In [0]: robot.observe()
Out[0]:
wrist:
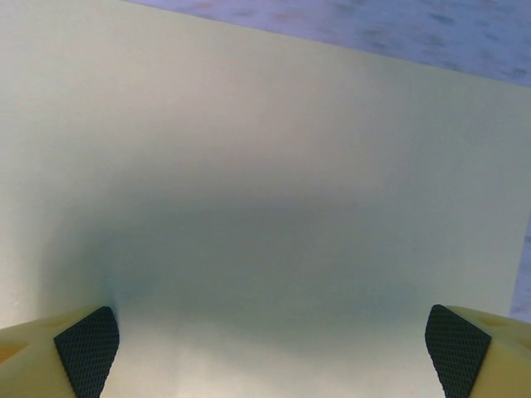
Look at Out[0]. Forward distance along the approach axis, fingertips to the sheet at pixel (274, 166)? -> 23 mm.
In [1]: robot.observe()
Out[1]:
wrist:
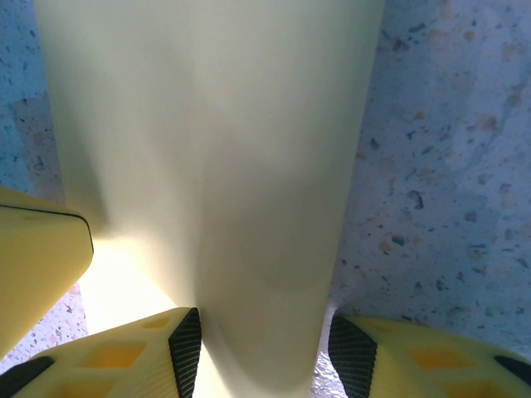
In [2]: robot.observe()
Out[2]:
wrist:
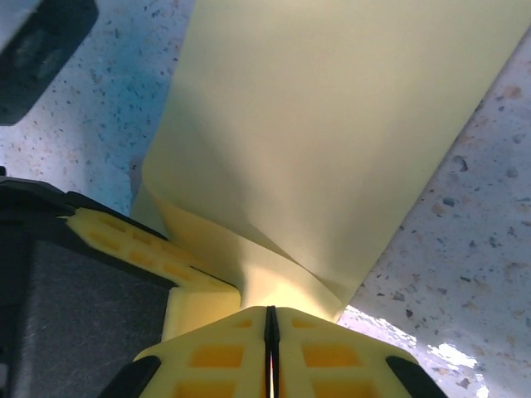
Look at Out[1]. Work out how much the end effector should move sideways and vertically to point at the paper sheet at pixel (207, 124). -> Left: 15 mm, up: 55 mm.
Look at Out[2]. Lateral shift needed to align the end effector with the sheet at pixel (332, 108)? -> Right: 18 mm.
